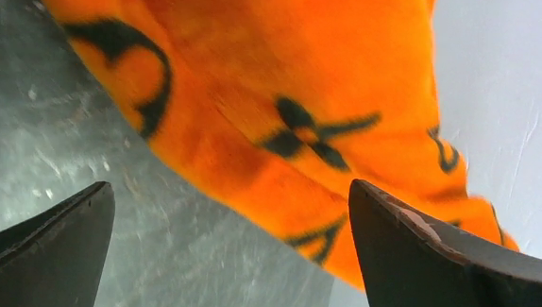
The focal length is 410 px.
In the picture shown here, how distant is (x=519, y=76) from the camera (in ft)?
2.31

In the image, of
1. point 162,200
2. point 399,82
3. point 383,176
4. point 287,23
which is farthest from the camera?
point 162,200

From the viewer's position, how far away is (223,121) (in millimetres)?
163

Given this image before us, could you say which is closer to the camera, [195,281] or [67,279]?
[67,279]

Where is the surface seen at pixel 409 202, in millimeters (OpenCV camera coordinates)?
(69, 25, 214)

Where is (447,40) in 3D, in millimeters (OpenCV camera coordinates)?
(313, -203, 750)

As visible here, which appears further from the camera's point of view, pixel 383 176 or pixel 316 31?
pixel 383 176

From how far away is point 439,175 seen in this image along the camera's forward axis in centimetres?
22.3

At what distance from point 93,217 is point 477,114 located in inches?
28.72

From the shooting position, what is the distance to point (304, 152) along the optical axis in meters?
0.17

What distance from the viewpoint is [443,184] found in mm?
230

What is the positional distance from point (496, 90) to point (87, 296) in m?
0.75

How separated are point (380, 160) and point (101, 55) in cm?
12.9

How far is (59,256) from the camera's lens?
9.9 cm

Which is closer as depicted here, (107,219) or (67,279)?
(67,279)

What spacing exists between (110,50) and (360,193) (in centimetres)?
9.2

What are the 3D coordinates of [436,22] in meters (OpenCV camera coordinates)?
(0.299, -0.239, 0.758)

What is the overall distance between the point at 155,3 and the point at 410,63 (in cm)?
10.1

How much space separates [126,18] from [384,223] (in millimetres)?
97

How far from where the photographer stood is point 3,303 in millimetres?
75

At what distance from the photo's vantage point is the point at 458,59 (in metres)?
0.74

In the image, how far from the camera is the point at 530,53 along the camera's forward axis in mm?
702

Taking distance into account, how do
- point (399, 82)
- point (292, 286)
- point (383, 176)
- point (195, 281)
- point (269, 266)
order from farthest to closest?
point (292, 286) > point (269, 266) > point (195, 281) > point (383, 176) > point (399, 82)
